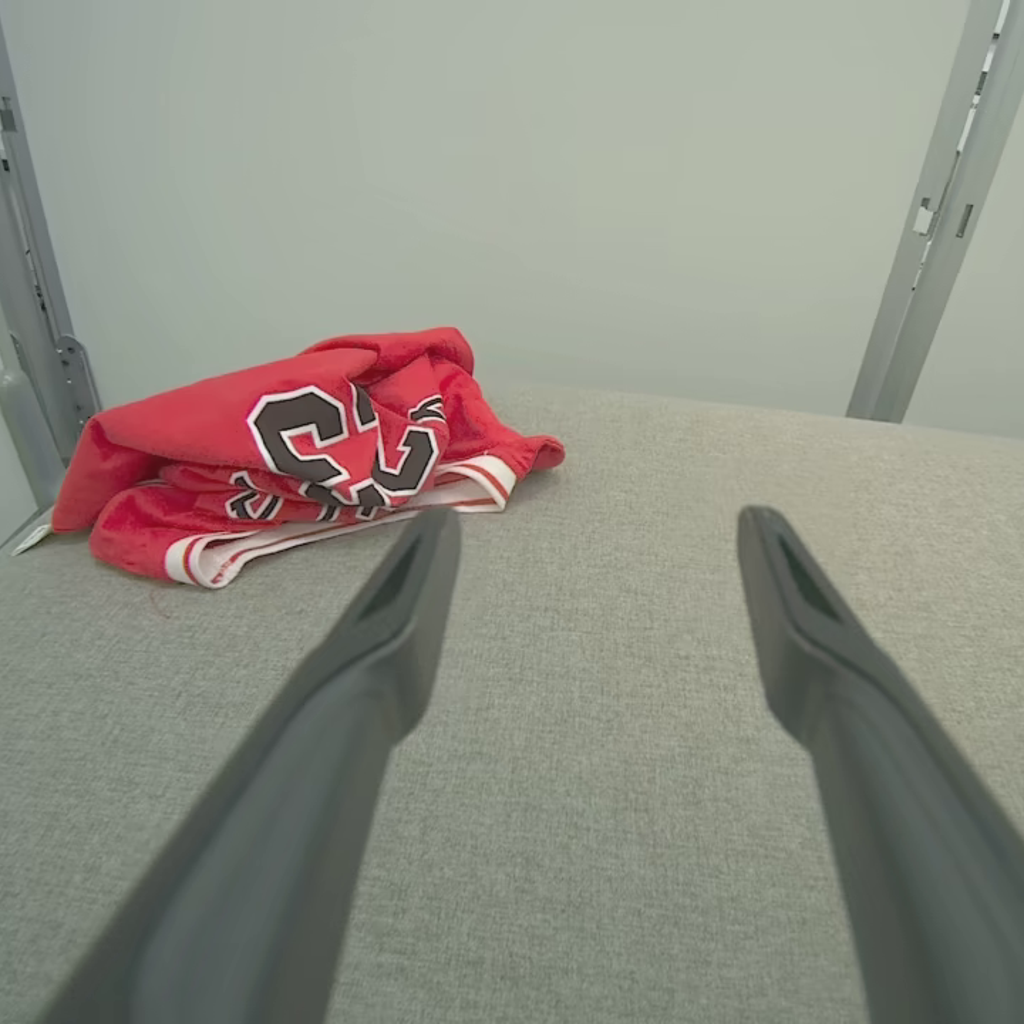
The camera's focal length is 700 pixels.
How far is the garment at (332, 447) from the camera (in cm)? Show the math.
Actual size ≈ 22.5 cm
Endpoints: (51, 524), (486, 405)
Size in pixels = √((486 - 51)² + (524 - 405)²) = 451 px
Depth = focal length · actual size / size in pixels = 700 · 22.5 / 451 = 34.9 cm
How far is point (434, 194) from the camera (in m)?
0.759
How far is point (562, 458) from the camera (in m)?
0.395
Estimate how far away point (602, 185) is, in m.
0.745
